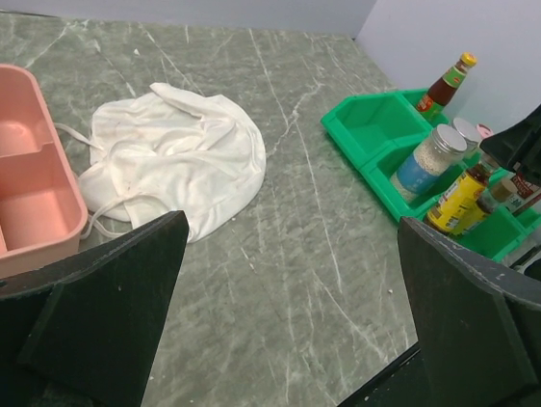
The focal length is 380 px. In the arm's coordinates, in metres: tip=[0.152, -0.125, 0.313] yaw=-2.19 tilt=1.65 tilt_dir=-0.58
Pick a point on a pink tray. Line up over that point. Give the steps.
Pink tray: pixel (43, 213)
Where the gripper would land: (166, 403)
Gap right in the image: about -0.175 m
Gap up in the image: about 0.161 m
Image right, in the arm's axes = (cos(yaw), sin(yaw)) = (cos(-2.19), sin(-2.19)) = (-0.580, -0.814)
Image up, in the arm's axes = (-sin(yaw), cos(yaw)) = (0.814, -0.580)
Move = gap right * image right + gap up * image up = -0.175 * (-0.580, -0.814) + 0.161 * (0.814, -0.580) = (0.233, 0.049) m
New position = tip + move = (0.152, -0.125) + (0.233, 0.049) = (0.385, -0.076) m
Distance to move = sqrt(0.233^2 + 0.049^2) = 0.238 m
Lined up before the move (within 0.02 m)? 0.238 >= 0.02, so no
